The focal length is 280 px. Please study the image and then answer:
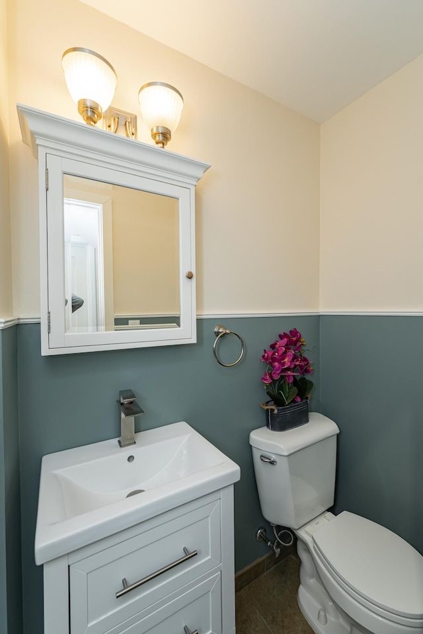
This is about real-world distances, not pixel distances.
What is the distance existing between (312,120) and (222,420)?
1760 millimetres

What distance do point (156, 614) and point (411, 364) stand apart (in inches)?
51.8

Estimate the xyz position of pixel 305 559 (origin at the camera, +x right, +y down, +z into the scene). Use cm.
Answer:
(44, 114, 130)

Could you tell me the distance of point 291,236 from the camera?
155cm

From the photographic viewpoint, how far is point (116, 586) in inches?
26.6

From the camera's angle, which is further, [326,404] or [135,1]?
[326,404]

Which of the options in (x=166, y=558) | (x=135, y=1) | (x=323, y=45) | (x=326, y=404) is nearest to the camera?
(x=166, y=558)

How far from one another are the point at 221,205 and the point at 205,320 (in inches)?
21.5

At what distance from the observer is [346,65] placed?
4.19ft

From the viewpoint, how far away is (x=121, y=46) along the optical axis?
107 centimetres

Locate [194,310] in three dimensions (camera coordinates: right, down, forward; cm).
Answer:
(-7, -3, 115)

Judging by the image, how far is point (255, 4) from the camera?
3.33 ft

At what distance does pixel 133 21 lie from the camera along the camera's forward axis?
1.06m

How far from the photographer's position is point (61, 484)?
824 mm

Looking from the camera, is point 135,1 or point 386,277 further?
point 386,277

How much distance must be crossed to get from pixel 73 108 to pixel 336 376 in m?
1.73

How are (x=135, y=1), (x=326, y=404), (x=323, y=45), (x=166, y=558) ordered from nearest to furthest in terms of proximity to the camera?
(x=166, y=558)
(x=135, y=1)
(x=323, y=45)
(x=326, y=404)

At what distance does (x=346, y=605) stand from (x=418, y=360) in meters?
0.97

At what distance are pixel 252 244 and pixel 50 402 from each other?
1.10 metres

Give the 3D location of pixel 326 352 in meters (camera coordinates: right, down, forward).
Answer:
(0.68, 0.21, 1.64)

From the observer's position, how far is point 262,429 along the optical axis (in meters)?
1.38

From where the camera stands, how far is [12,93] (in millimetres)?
897

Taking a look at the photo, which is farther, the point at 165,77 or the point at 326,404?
the point at 326,404
